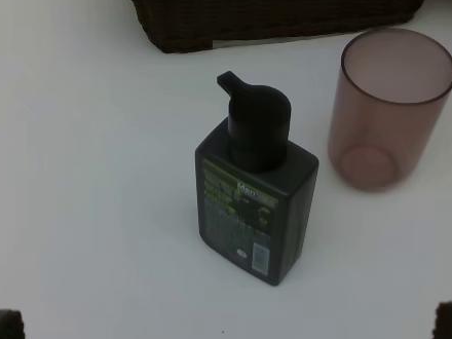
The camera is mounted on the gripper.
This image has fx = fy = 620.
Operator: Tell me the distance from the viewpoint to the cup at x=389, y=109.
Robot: 36.2 centimetres
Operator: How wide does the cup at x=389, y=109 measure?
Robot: 6.5 centimetres
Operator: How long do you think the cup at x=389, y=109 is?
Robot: 11.2 centimetres
